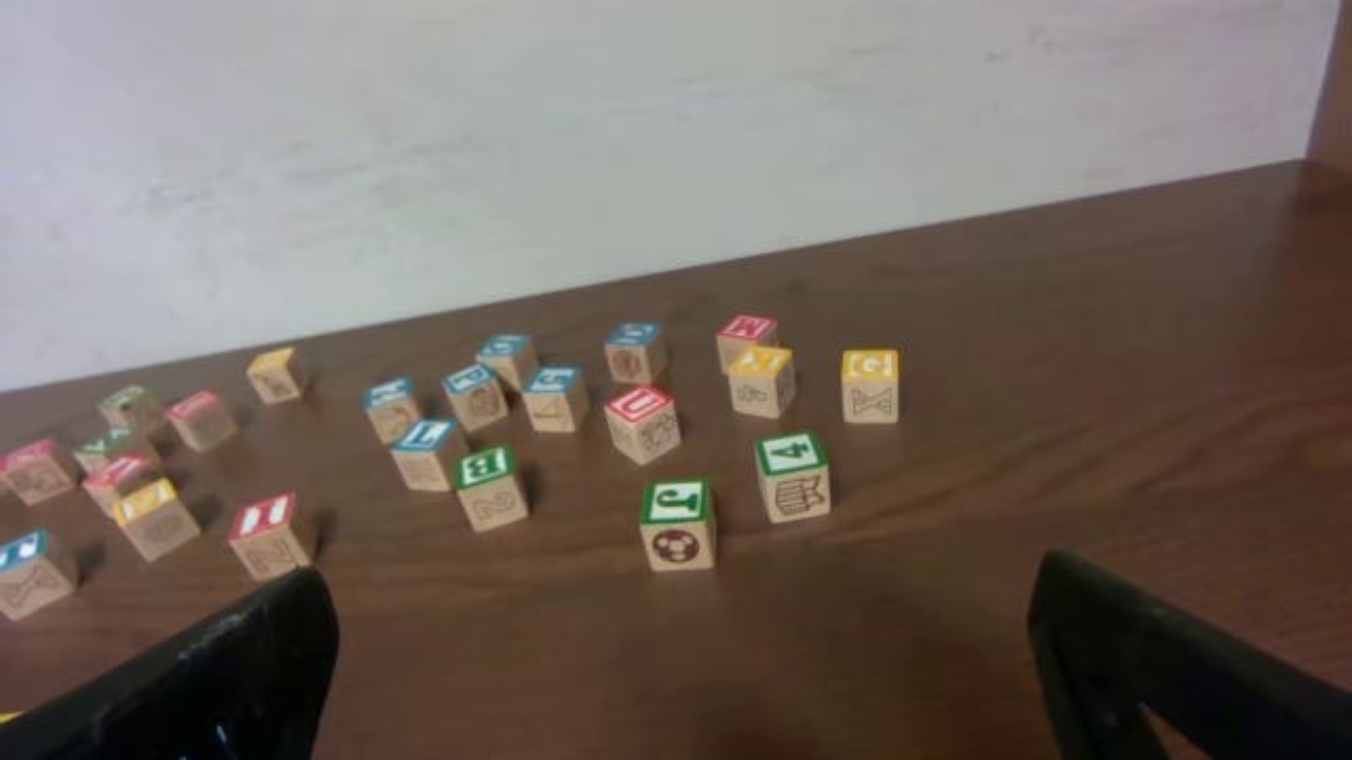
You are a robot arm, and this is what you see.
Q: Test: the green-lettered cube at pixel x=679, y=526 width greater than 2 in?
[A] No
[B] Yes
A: [A]
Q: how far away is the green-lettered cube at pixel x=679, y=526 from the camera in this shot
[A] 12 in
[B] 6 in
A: [A]
